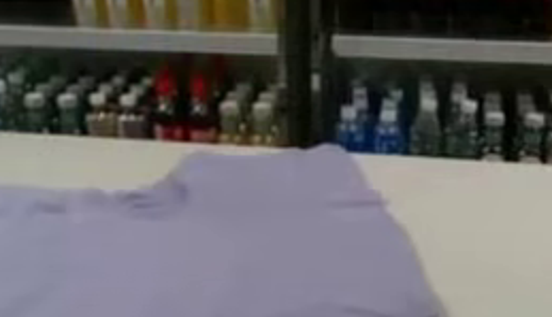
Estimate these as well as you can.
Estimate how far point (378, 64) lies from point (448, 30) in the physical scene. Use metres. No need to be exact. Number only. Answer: 0.3
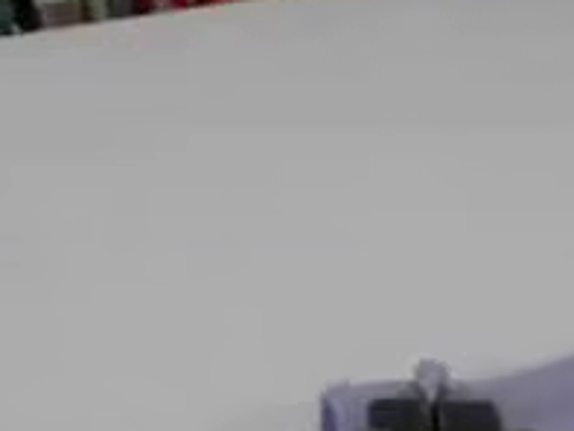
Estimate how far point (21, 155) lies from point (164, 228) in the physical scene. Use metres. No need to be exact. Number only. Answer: 0.1
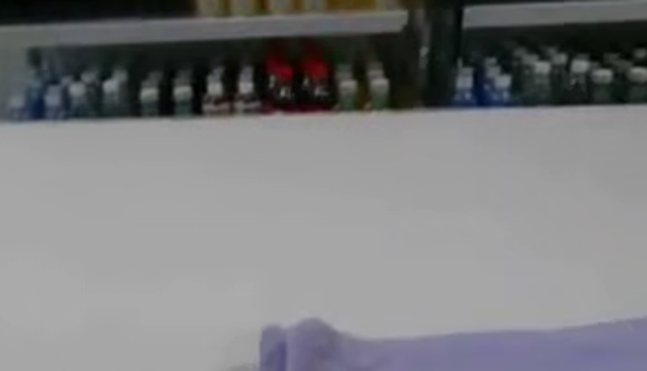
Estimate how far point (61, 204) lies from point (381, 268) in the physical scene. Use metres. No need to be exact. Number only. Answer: 0.2
